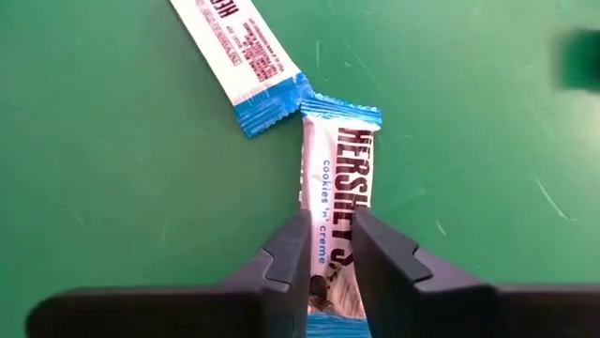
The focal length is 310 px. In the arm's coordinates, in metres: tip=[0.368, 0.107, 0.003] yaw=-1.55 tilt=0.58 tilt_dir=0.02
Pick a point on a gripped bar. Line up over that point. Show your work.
Gripped bar: pixel (337, 178)
Spot straight below the gripper: (335, 221)
Gap right in the picture: about 0.001 m
Gap up in the picture: about 0.016 m
Picture right, in the arm's axes = (cos(yaw), sin(yaw)) = (cos(-1.55), sin(-1.55)) = (0.021, -1.000)
Picture up, in the arm's axes = (-sin(yaw), cos(yaw)) = (1.000, 0.021)
Move = gap right * picture right + gap up * picture up = 0.001 * (0.021, -1.000) + 0.016 * (1.000, 0.021) = (0.016, -0.001) m
Target = tip + move = (0.368, 0.107) + (0.016, -0.001) = (0.384, 0.106) m
Length of the move = sqrt(0.016^2 + (-0.001)^2) = 0.016 m
Lined up already (within 0.02 m)? 0.016 < 0.02, so yes
